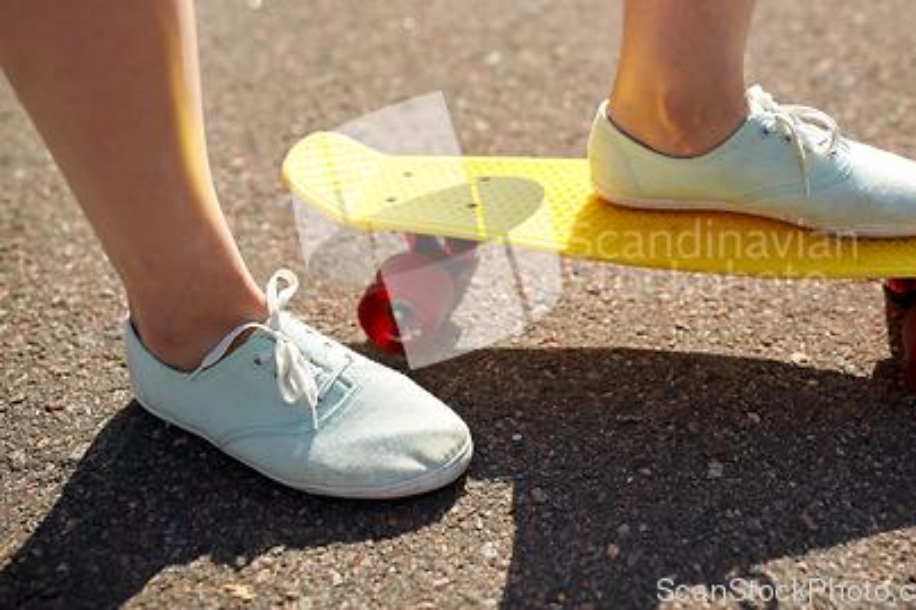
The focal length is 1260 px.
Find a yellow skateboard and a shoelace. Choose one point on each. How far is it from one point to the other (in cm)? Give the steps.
Yellow skateboard: at (679, 241), depth ≈ 87.2 cm
Shoelace: at (284, 350), depth ≈ 79.1 cm
Difference across the image ≈ 26.4 cm
Depth difference = 87.2 - 79.1 = 8.1 cm
Distance = √(difference across the image² + depth difference²) = √(26.4² + 8.1²) = 27.6 cm
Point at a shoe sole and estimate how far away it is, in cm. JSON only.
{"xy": [781, 218], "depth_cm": 87.4}
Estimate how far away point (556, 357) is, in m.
0.917
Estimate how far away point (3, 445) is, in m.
0.839
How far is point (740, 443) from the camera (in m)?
0.833
